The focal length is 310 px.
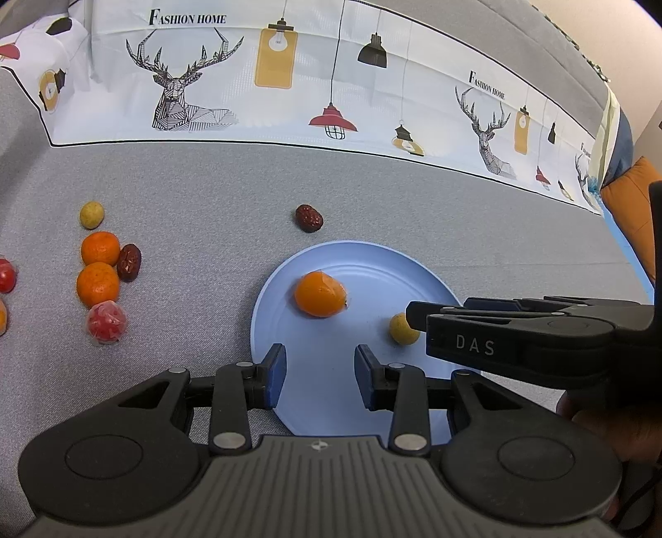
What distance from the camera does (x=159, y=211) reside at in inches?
10.67

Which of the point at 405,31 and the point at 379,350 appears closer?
the point at 379,350

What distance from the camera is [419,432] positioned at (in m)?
0.06

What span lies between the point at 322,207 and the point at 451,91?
430mm

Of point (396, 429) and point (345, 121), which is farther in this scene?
point (345, 121)

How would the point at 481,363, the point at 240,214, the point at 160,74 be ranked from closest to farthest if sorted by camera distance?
1. the point at 481,363
2. the point at 240,214
3. the point at 160,74

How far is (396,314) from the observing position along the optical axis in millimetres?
256

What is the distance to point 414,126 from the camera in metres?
0.51

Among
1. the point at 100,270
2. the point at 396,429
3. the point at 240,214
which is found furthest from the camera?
the point at 240,214

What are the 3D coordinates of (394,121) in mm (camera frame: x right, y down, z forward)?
(128, -276, 490)

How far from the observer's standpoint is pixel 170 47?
1.107 feet

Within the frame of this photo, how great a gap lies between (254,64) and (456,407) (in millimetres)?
505

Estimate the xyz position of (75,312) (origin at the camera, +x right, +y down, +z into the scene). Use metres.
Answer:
(-0.199, 0.029, 0.187)

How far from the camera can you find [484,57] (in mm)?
474

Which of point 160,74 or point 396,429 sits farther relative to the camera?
point 160,74

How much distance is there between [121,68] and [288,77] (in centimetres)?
27.9

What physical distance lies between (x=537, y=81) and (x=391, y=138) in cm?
52.3

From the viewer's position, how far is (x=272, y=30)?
37.1cm

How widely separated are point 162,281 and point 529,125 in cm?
86.3

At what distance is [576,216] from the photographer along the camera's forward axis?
0.64 meters

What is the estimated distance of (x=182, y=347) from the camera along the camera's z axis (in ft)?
0.68

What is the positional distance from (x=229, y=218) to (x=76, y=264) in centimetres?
15.9

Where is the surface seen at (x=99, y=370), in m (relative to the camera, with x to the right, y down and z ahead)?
(-0.162, 0.068, 0.172)
